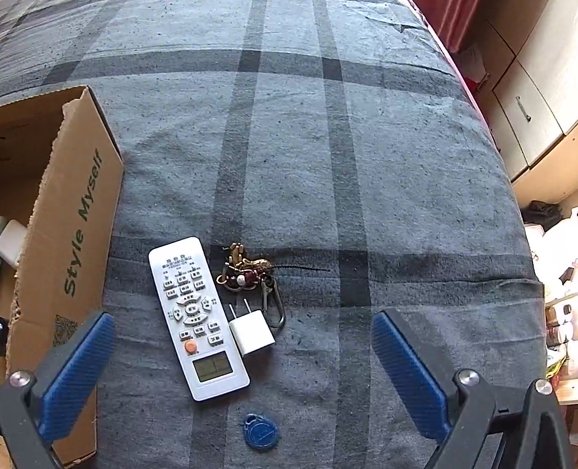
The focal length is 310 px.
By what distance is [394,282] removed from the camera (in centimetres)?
27.7

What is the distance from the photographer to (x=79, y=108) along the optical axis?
0.606 feet

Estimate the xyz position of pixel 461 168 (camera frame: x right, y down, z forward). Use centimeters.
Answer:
(21.7, -7.9, 33.8)

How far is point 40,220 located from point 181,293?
12.4 centimetres

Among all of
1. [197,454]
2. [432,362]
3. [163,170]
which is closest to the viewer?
[432,362]

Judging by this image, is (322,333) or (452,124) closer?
(322,333)

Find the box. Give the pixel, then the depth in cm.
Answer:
(70, 236), 18.3 cm

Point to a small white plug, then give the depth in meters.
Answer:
(251,333), 0.228 meters

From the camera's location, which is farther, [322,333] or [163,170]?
[163,170]

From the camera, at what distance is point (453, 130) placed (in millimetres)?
363

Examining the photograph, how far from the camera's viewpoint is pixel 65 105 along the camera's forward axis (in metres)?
0.170

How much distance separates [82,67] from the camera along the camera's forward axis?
0.350 metres

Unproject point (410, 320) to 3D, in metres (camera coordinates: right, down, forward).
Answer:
(0.111, 0.077, 0.258)

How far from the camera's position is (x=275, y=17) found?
440 millimetres

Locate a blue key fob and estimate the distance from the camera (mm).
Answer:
(261,431), 208 mm

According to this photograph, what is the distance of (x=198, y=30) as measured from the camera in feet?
1.327

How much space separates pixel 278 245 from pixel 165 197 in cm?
11.8

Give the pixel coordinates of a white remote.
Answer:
(196,317)

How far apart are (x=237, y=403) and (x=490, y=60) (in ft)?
4.491

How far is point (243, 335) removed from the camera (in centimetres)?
22.7

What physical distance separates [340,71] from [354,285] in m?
0.303
